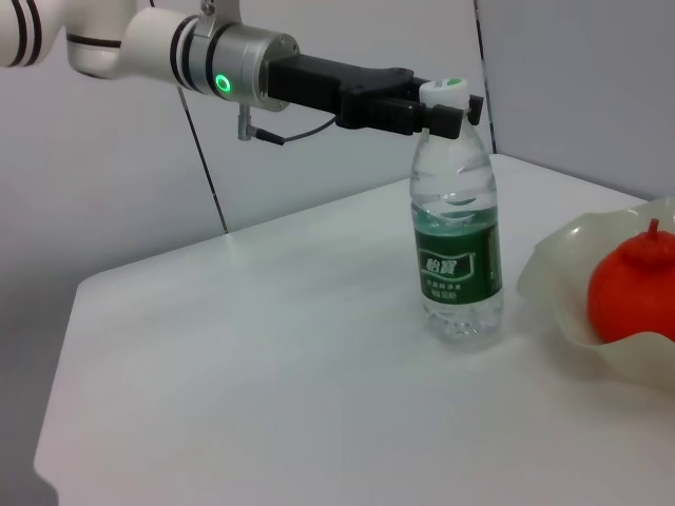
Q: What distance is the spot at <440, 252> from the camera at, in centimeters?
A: 45.7 centimeters
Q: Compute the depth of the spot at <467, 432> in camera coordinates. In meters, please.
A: 0.402 meters
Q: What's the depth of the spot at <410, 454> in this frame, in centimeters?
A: 39.6 centimeters
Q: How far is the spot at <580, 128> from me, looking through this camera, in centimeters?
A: 74.2 centimeters
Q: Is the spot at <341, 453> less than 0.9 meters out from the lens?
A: Yes
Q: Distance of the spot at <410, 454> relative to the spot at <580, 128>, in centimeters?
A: 49.6 centimeters
